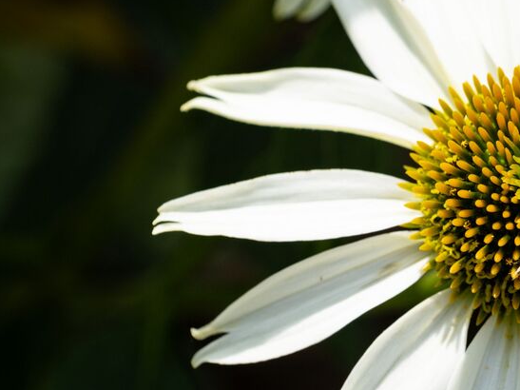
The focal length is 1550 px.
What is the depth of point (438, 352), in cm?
18.5
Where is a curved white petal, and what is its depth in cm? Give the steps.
Location: (291, 206)
Edges: (153, 222), (411, 198)
Apparent span = sqrt((411 - 153)**2 + (222 - 198)**2) = 259 px
Actual span ~ 3.0 cm
Distance from the camera = focal length * actual span / apparent span = 1550 * 3.0 / 259 = 18.0 cm
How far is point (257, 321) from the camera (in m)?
0.180
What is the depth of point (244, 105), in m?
0.181
